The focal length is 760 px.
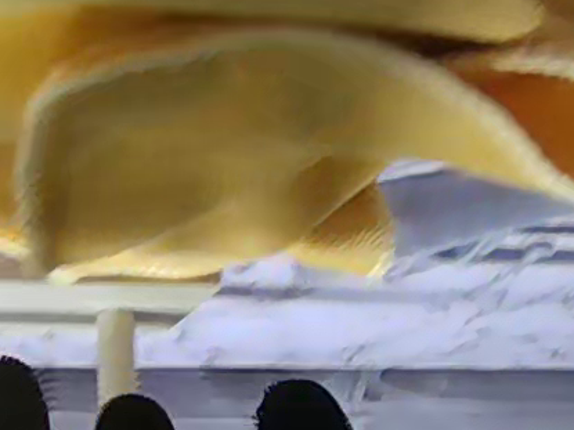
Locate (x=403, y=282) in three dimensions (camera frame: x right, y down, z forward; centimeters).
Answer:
(5.4, 3.3, 37.5)

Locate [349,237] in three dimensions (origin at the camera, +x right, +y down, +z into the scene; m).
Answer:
(0.015, 0.006, 0.201)

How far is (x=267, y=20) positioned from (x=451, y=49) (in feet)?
0.12

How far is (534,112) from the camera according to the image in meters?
0.15

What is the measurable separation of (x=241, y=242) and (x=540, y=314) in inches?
13.09

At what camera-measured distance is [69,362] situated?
18.49 inches

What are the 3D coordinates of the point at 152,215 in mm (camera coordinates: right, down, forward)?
(-30, 0, 162)

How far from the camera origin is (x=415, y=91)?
0.448 feet

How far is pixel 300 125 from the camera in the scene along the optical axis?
152 mm

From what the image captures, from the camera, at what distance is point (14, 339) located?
0.40 metres

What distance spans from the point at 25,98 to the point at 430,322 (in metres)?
0.38

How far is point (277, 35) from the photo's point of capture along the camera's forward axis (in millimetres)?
122

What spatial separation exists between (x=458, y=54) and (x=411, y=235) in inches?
4.29

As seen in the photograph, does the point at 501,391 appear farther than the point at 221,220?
Yes

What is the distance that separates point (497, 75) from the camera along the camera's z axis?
146mm

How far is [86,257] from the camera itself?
16.4 centimetres

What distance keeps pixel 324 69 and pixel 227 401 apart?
1.465 ft

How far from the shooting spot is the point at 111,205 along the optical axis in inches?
6.14

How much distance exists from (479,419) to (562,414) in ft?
0.31
